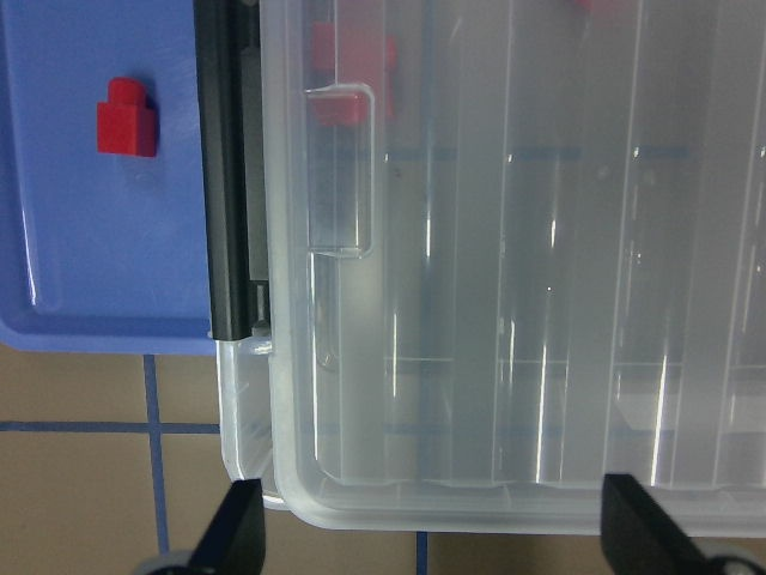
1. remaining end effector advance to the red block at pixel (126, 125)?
about 27.2 cm
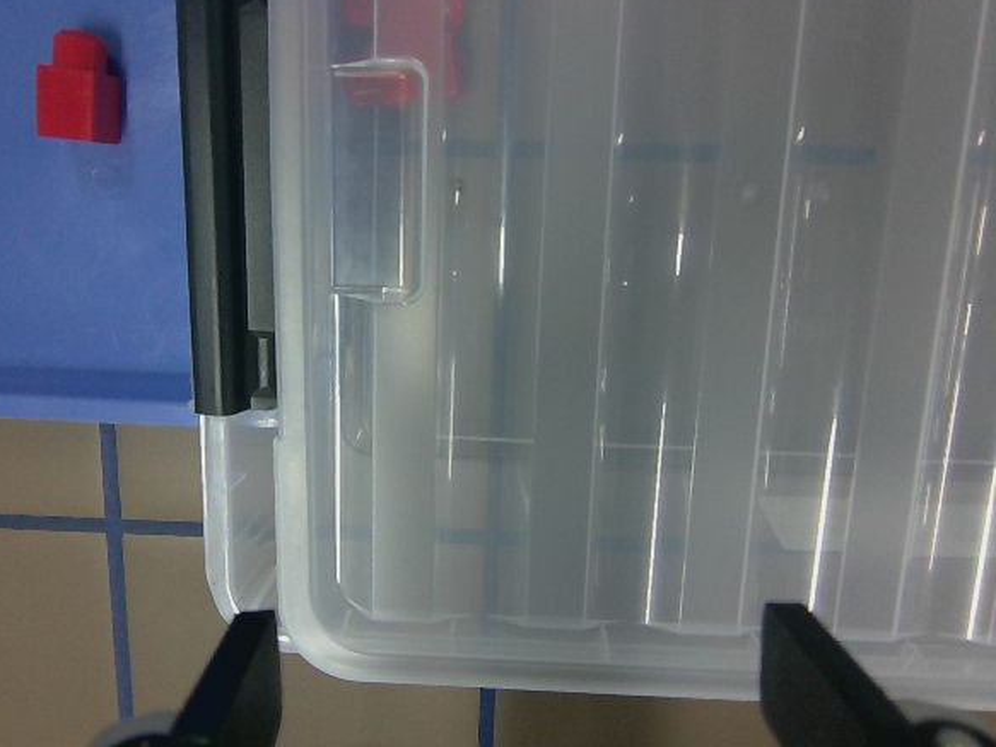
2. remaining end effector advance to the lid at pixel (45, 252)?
about 31.1 cm
